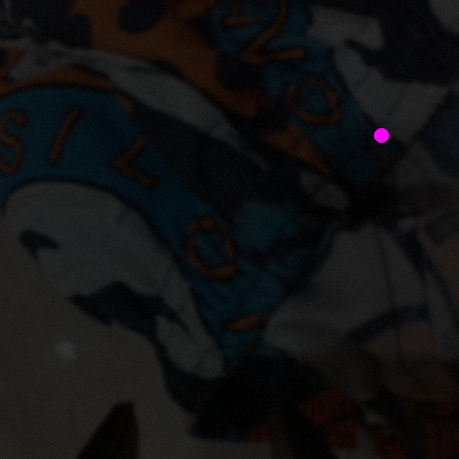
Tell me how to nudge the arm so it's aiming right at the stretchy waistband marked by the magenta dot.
That's 4.0 cm right and 6.5 cm up.
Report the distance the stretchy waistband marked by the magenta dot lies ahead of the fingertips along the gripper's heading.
Something like 2.3 cm.
